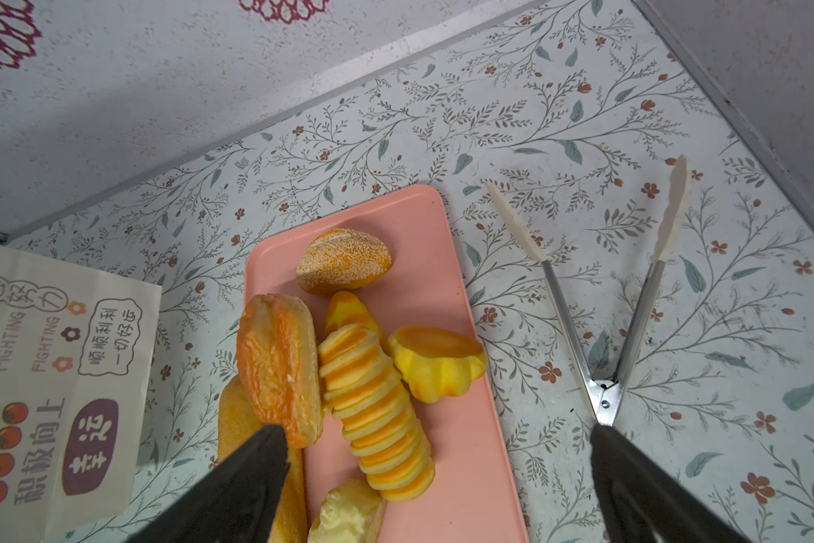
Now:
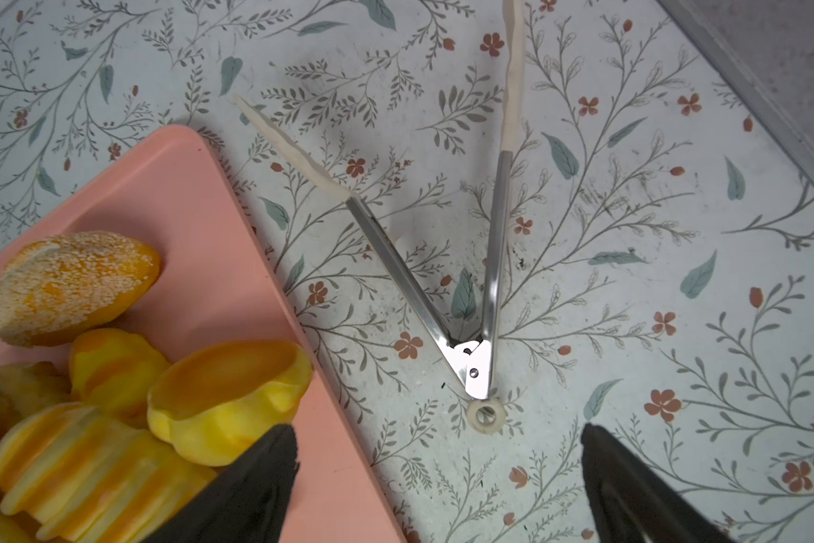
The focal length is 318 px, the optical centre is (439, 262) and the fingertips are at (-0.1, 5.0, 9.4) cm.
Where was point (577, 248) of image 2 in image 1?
[696, 343]
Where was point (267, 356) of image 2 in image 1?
[463, 342]
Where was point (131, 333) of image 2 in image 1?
[362, 301]
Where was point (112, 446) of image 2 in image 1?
[381, 360]
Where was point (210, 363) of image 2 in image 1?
[424, 333]
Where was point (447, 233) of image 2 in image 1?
[595, 302]
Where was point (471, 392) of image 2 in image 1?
[599, 418]
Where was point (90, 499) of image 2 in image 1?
[365, 385]
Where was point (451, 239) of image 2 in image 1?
[597, 308]
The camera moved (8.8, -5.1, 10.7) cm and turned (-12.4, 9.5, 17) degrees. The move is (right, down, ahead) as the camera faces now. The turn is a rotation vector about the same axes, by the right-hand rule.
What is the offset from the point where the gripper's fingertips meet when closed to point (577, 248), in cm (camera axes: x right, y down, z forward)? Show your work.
Same point in image 1: (696, 343)
Lens distortion: small
Corrected for the turn = (696, 343) rotated by (12.4, -9.5, -17) degrees = (619, 207)
Shift in x = 619 - 577 = 42 px
Pixels from centre = 619 - 439 = 180 px
Depth = (focal length × move right - pixels from centre × move ahead) / shift = (318 × 8.8 - 180 × 10.7) / 42 = (2798.4 - 1926) / 42 = 872.4 / 42 = 20.8 cm
Right of the camera = (x - centre x) × depth / focal length = (577 - 439) × 20.8 / 318 = 9.0 cm
Down from the camera = (y - centre y) × depth / focal length = (248 - 262) × 20.8 / 318 = -0.9 cm
Offset = (right, down, depth) - fingertips = (9.0, -0.9, 20.8) - (-0.1, 5.0, 9.4) = (9.1, -5.9, 11.4) cm
If I closed now, would that point be between the fingertips? no
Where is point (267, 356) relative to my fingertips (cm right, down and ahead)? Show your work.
Same point in image 1: (463, 342)
Lens distortion: small
Corrected for the turn = (463, 342) rotated by (12.4, -9.5, -17) degrees = (422, 270)
Shift in x = 422 - 267 = 155 px
Pixels from centre = 422 - 439 = -17 px
Depth = (focal length × move right - pixels from centre × move ahead) / shift = (318 × 8.8 - (-17) × 10.7) / 155 = (2798.4 - (-181.9)) / 155 = 2980.3 / 155 = 19.2 cm
Right of the camera ≈ -10.4 cm
Down from the camera ≈ 5.3 cm
Offset = (right, down, depth) - fingertips = (-10.4, 5.3, 19.2) - (-0.1, 5.0, 9.4) = (-10.3, 0.3, 9.8) cm
If I closed now, would that point be between the fingertips? no
